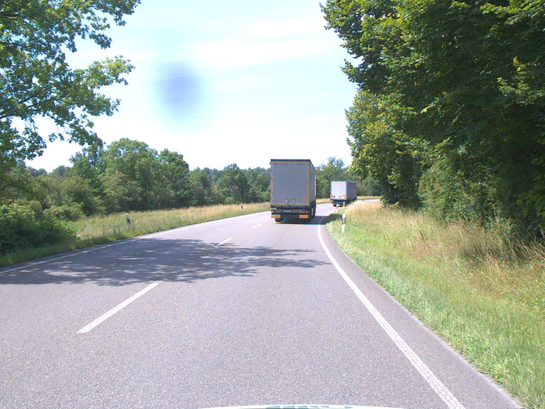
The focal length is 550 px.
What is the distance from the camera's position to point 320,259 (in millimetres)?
14711

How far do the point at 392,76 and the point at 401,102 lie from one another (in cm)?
61

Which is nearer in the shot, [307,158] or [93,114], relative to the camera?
[93,114]

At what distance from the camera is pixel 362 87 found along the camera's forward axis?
13.3 metres

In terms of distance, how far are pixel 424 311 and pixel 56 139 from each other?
54.3ft

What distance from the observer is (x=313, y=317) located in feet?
23.8

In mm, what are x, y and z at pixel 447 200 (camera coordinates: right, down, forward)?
(6810, -147, 21316)

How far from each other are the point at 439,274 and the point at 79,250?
35.5 ft

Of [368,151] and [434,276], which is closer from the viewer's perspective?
[434,276]

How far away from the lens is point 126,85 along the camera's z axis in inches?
736

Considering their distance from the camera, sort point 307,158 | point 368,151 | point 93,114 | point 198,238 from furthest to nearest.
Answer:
point 307,158
point 368,151
point 198,238
point 93,114

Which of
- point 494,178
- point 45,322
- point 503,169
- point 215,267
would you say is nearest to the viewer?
point 45,322

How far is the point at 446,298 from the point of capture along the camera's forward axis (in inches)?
308

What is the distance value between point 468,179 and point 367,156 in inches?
498

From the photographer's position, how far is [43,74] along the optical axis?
857 inches

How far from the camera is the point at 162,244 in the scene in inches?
745

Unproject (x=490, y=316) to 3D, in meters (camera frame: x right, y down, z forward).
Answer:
(2.59, 1.27, 6.51)

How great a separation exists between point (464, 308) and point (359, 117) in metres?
26.0

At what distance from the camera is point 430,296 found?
8.09 meters

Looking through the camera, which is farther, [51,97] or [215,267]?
[51,97]

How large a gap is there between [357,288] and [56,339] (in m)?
5.47

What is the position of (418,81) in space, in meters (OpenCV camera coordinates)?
(3.74, -3.01, 14.04)

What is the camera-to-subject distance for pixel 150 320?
7012 mm
